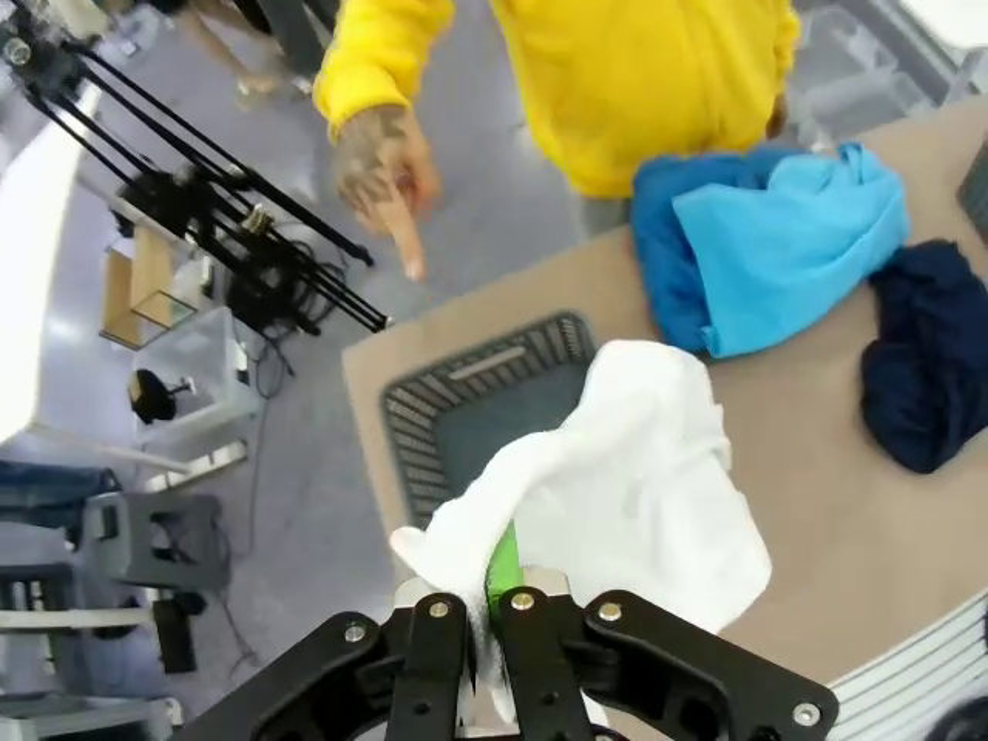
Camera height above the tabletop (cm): 61.3
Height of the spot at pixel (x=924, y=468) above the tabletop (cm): 2.2
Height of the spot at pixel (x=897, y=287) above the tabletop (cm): 4.9
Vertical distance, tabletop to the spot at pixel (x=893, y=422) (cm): 3.7
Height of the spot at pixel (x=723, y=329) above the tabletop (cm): 4.5
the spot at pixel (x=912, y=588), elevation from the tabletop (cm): 0.0
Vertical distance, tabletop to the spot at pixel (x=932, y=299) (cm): 8.8
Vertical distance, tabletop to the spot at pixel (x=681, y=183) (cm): 5.7
